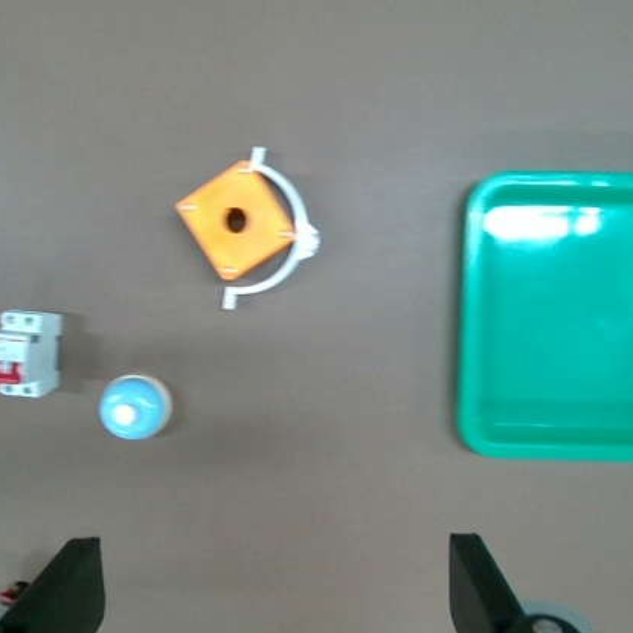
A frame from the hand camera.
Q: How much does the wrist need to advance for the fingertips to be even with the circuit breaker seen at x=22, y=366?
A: 353 millimeters.
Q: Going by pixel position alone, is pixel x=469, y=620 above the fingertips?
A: No.
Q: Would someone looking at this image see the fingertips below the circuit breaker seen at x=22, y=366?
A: Yes.
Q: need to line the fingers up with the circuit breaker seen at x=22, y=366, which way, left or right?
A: Left.
